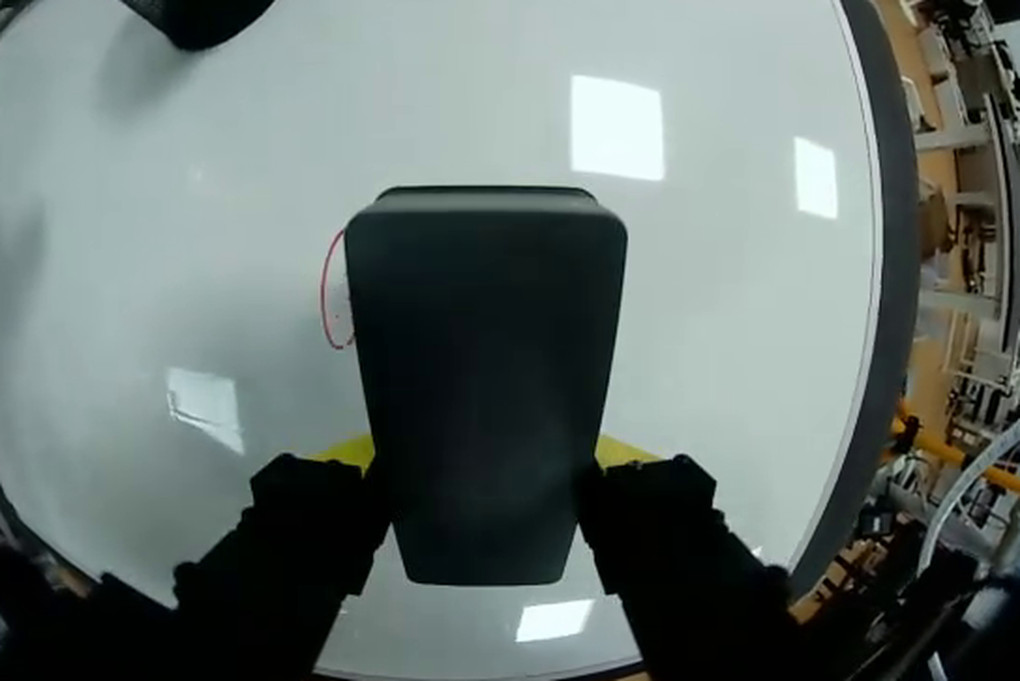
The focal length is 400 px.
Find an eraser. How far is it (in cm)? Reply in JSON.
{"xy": [488, 381], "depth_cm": 7.3}
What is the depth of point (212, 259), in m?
0.147
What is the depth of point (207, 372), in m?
0.152
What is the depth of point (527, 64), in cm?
14.8
